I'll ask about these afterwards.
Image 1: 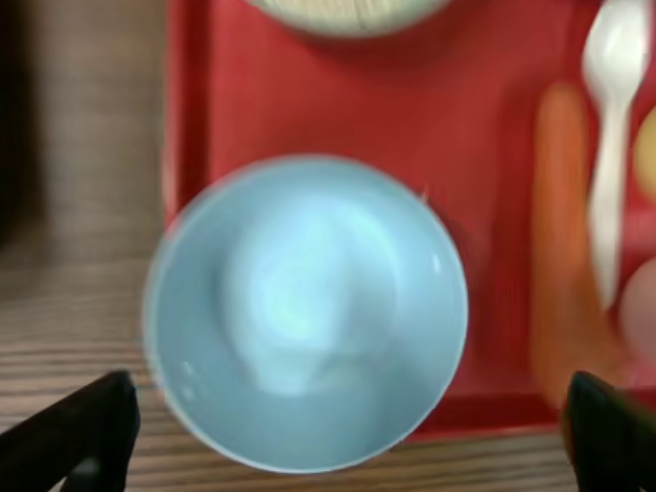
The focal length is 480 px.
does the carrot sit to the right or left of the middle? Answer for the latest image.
Right
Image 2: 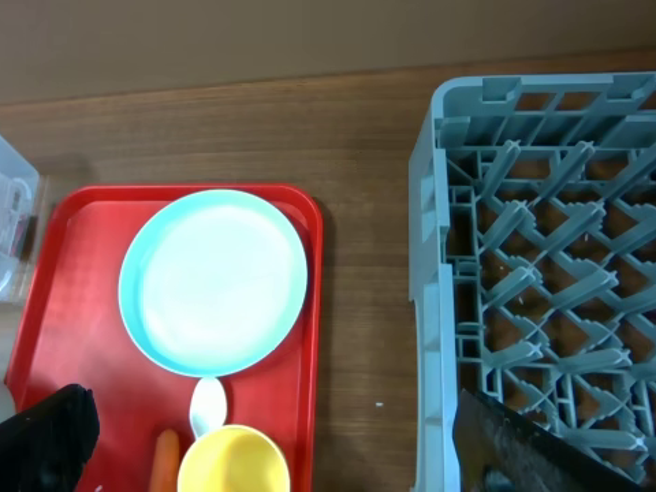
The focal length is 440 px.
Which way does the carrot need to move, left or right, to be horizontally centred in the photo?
Right
